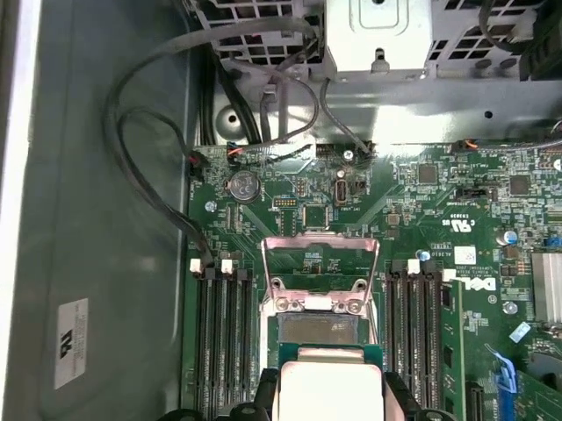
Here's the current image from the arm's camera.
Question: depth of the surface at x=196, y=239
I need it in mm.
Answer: It's about 199 millimetres away.

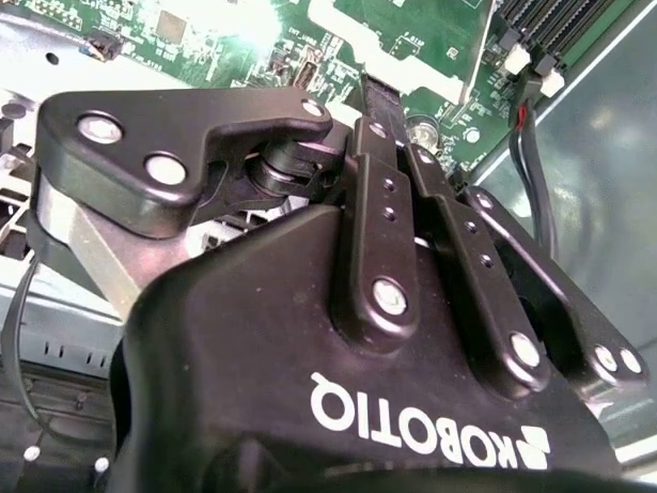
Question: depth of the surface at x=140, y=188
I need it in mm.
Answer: It's about 65 millimetres away.

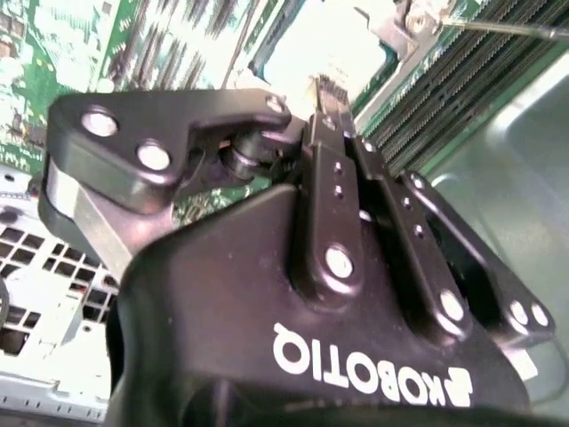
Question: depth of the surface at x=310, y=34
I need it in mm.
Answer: It's about 144 millimetres away.

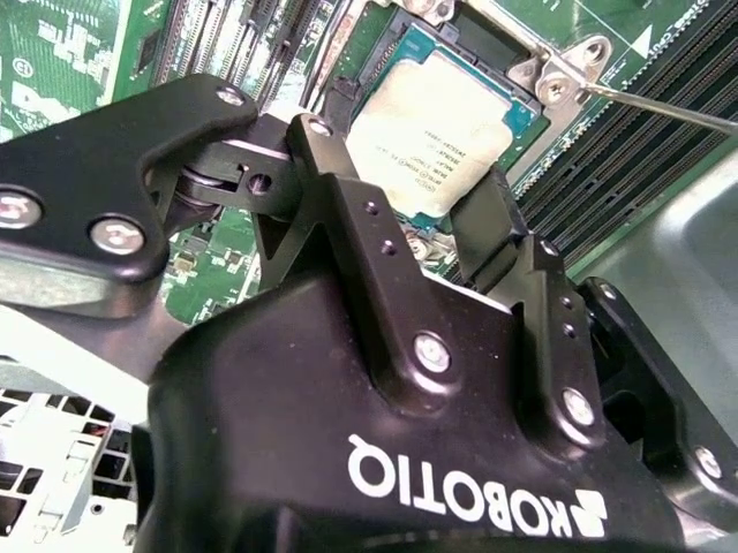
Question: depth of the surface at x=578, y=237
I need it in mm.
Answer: It's about 170 millimetres away.

